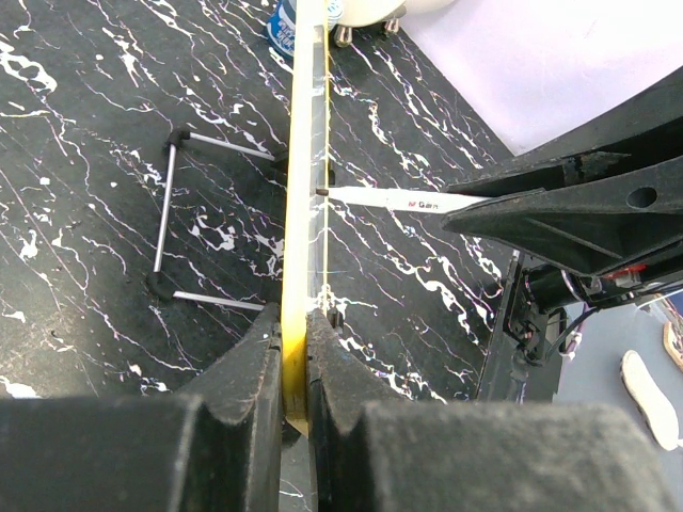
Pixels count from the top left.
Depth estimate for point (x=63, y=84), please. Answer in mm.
353
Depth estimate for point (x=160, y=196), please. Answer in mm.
371
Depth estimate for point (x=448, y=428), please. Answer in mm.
34
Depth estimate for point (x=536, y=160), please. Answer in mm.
212
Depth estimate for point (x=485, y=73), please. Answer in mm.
767
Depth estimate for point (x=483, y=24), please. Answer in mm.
721
